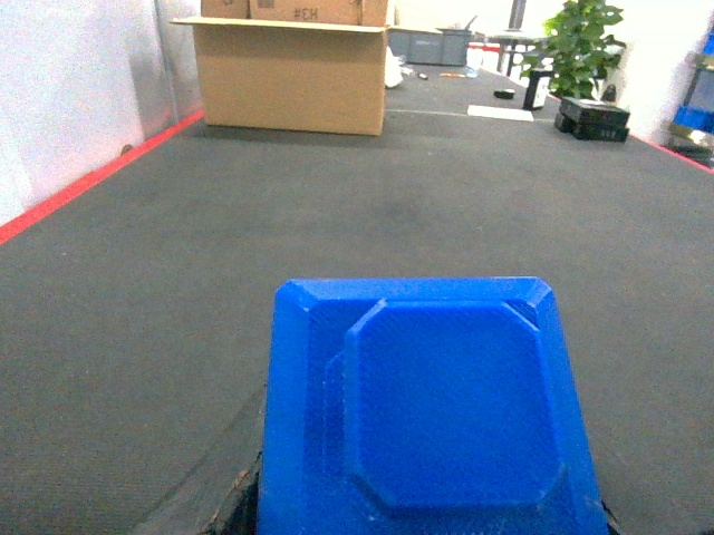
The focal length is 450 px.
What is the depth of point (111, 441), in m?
0.336
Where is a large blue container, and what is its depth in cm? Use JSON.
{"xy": [422, 415], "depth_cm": 6.3}
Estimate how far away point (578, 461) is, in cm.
6.3
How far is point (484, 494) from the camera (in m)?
0.062
